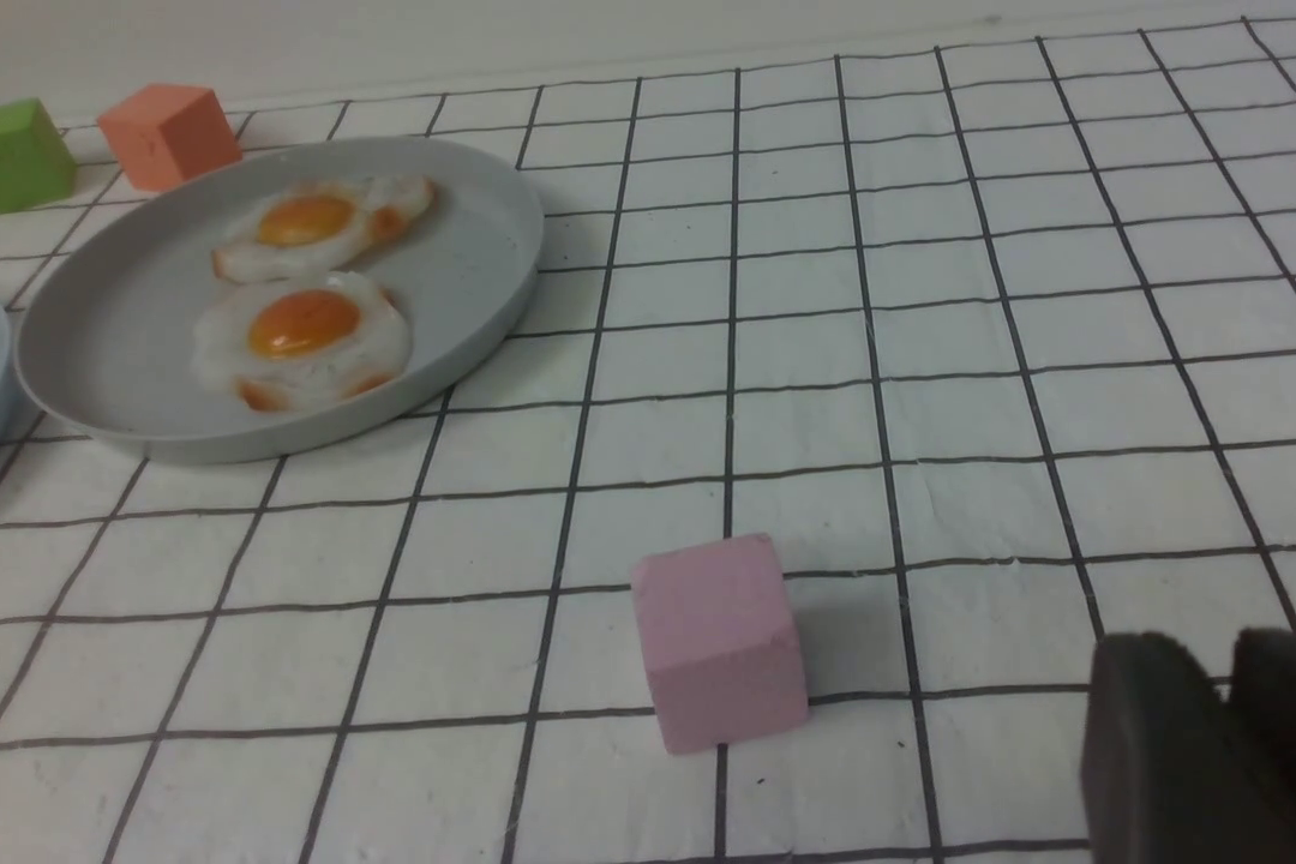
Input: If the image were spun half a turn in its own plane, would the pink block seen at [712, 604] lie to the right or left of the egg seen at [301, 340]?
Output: left
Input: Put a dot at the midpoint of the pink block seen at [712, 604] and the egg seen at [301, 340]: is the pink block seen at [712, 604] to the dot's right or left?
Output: right
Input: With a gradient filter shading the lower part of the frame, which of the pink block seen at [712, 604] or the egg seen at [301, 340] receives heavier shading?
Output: the pink block
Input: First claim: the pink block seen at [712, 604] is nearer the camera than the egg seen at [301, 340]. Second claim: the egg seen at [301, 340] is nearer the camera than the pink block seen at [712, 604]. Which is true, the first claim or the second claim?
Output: the first claim
